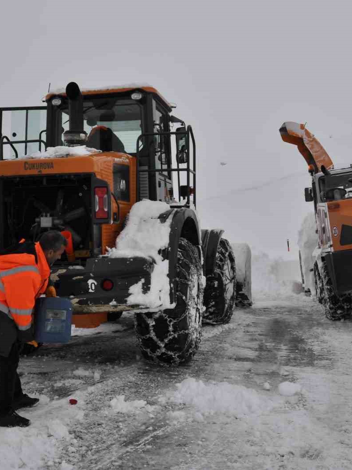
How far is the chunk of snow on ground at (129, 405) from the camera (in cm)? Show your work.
Edge pixels: (109, 404), (148, 404)
Actual size ≈ 27.7 cm
Size in the image = 148 − 109 = 39 px
Focal length ≈ 540 px
Depth = focal length × actual size / size in the image = 540 × 27.7 / 39 = 383.5 cm
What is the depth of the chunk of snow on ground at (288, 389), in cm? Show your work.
Edge pixels: (277, 388), (301, 389)
Actual size ≈ 17.9 cm
Size in the image = √((301 − 277)² + (389 − 388)²) = 24 px
Depth = focal length × actual size / size in the image = 540 × 17.9 / 24 = 402.8 cm
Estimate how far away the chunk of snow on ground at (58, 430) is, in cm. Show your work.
Edge pixels: (47, 431), (68, 431)
Actual size ≈ 12.9 cm
Size in the image = 68 − 47 = 21 px
Depth = focal length × actual size / size in the image = 540 × 12.9 / 21 = 331.7 cm
